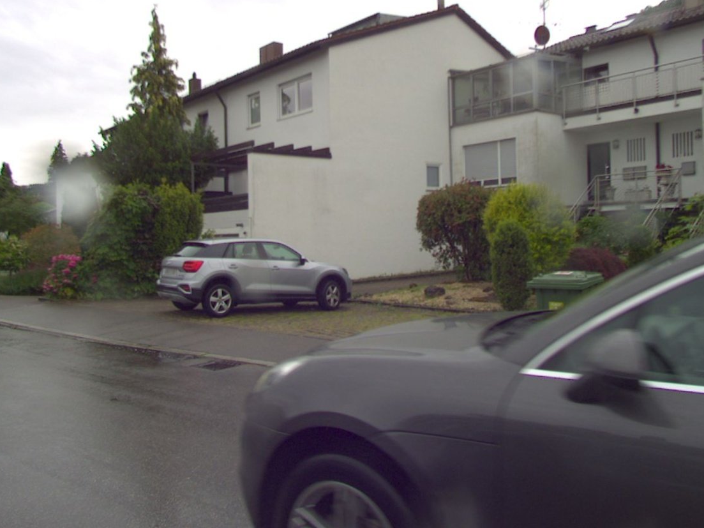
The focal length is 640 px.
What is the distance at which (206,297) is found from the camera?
11634 mm

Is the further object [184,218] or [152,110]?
[152,110]

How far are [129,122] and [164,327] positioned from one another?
593 inches

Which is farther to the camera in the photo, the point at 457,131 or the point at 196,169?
the point at 457,131

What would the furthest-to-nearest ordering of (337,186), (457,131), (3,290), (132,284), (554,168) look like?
1. (457,131)
2. (554,168)
3. (337,186)
4. (3,290)
5. (132,284)

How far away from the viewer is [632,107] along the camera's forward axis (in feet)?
67.6

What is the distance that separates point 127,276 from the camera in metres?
15.4

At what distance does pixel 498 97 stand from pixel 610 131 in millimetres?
4112

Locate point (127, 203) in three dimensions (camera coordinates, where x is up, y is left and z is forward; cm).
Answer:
(142, 543, 1508)

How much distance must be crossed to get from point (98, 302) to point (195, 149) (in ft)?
28.9

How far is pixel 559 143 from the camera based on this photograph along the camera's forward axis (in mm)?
22287

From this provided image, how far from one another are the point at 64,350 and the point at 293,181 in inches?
318

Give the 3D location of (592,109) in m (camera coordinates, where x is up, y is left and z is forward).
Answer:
(5.42, -8.62, 23.16)

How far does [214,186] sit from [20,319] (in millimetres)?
13220

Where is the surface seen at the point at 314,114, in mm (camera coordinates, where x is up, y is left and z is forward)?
(4785, 1253, 20752)

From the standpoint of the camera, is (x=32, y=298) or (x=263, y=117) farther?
(x=263, y=117)

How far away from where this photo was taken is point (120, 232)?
1517 centimetres

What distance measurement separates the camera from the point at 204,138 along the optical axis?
2262 cm

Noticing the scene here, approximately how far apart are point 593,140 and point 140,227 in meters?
16.3

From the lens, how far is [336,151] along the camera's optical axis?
20361mm

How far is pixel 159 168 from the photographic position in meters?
21.1

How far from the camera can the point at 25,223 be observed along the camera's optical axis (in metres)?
25.9

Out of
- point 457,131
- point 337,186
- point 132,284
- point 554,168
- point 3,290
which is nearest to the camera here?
point 132,284
